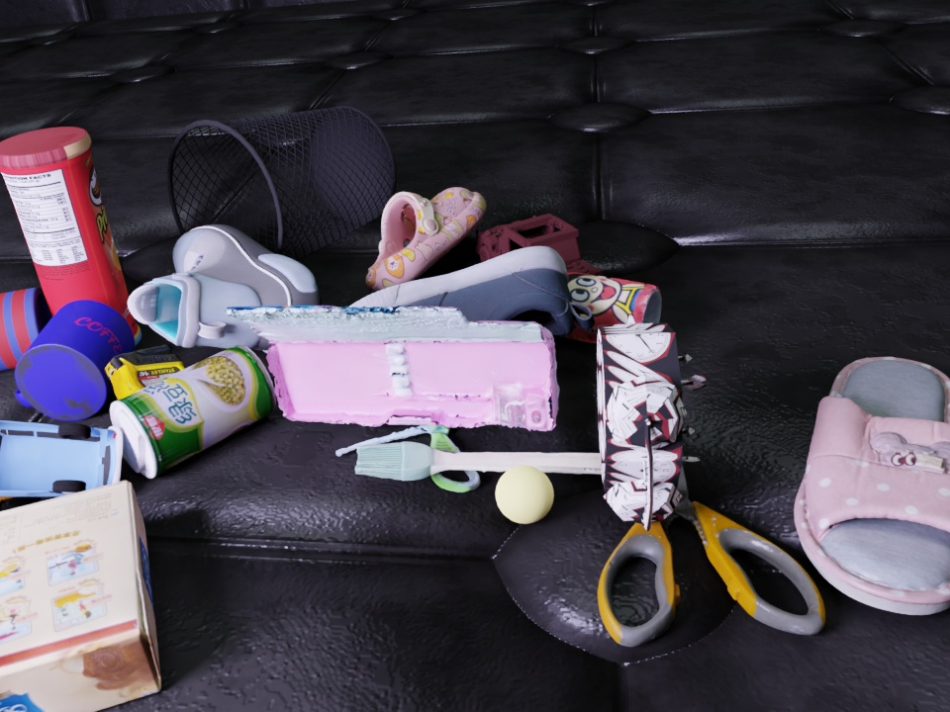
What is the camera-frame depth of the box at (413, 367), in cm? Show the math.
Edge pixels: (268, 363), (556, 369)
Physical size across the view ≈ 21.9 cm
Size in the image = √((556 - 268)² + (369 - 363)²) = 288 px
Focal length ≈ 910 px
Depth = focal length · physical size / size in the image = 910 · 21.9 / 288 = 69.2 cm
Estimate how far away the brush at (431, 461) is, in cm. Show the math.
Edge pixels: (357, 461), (601, 461)
Physical size across the view ≈ 18.1 cm
Size in the image = 601 - 357 = 244 px
Depth = focal length · physical size / size in the image = 910 · 18.1 / 244 = 67.5 cm
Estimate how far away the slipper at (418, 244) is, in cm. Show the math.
Edge pixels: (368, 286), (477, 192)
Physical size across the view ≈ 15.6 cm
Size in the image = √((477 - 368)² + (286 - 192)²) = 144 px
Depth = focal length · physical size / size in the image = 910 · 15.6 / 144 = 98.6 cm
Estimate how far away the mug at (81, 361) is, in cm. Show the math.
Edge pixels: (102, 303), (45, 415)
Physical size across the view ≈ 11.5 cm
Size in the image = √((102 - 45)² + (415 - 303)²) = 126 px
Depth = focal length · physical size / size in the image = 910 · 11.5 / 126 = 83.1 cm
